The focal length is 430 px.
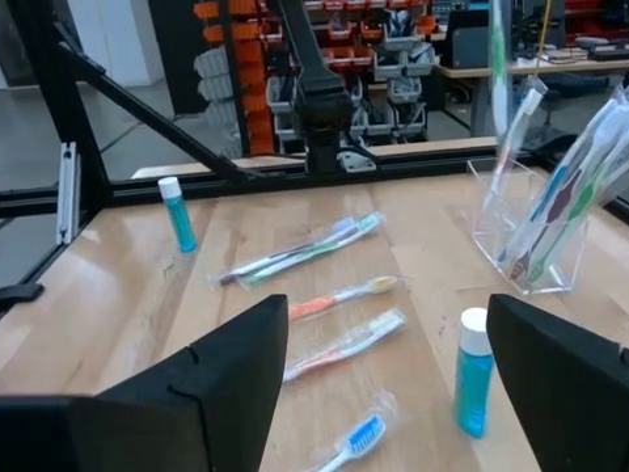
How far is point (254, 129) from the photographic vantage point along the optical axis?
8.901ft

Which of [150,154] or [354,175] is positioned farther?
[150,154]

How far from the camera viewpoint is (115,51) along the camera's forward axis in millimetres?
4626

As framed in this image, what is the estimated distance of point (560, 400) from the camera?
7.3cm

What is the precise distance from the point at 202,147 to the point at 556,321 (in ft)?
2.087

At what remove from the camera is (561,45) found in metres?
2.573

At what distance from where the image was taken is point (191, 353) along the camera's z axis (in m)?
0.073

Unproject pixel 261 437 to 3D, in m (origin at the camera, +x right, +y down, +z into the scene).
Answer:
(-0.011, 0.041, 0.086)

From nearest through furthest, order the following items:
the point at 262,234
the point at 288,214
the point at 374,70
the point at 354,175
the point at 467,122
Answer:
1. the point at 262,234
2. the point at 288,214
3. the point at 354,175
4. the point at 374,70
5. the point at 467,122

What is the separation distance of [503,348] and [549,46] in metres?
3.028

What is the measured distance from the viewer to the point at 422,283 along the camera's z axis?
0.435 metres

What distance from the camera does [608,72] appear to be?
2101mm

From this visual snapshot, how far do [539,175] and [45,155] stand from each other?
12.413 feet

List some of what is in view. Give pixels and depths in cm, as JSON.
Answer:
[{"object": "station", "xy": [552, 197], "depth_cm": 36.9}]

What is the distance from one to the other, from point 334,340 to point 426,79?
7.101ft

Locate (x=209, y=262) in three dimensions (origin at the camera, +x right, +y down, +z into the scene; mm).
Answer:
(-124, 32, 514)

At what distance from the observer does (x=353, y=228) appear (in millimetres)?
534

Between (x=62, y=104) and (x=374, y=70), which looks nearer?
(x=62, y=104)
